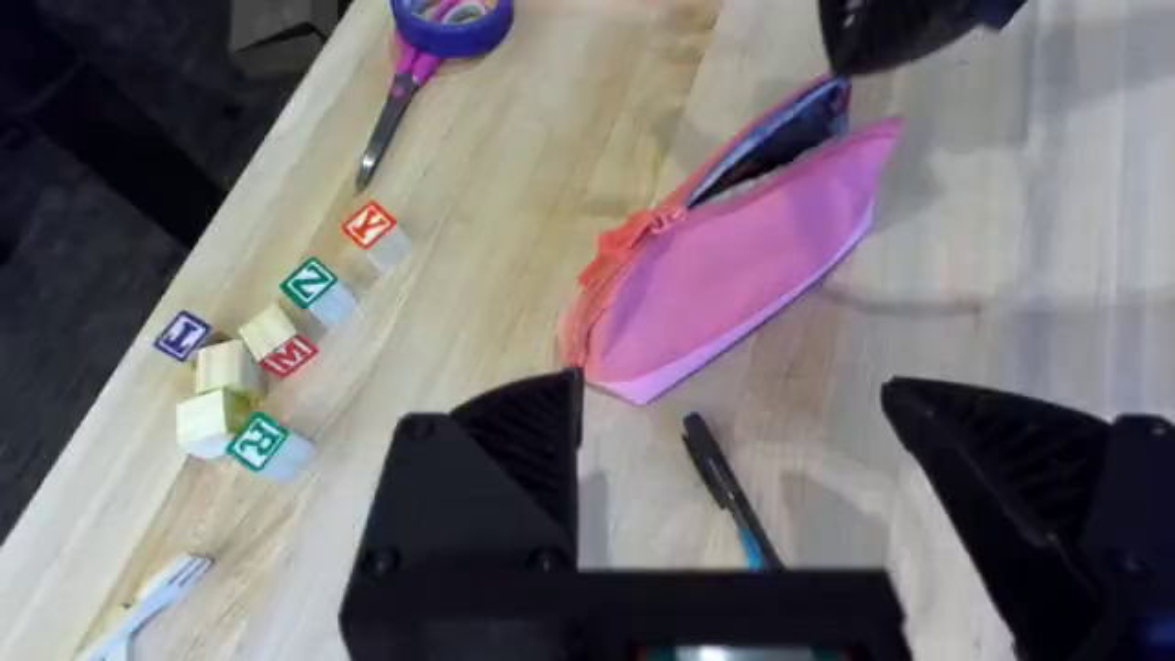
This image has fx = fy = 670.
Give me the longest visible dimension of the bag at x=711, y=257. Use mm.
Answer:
222mm.
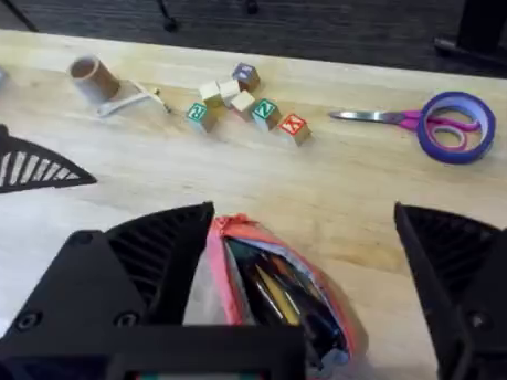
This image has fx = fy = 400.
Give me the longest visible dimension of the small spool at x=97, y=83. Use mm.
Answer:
81mm.
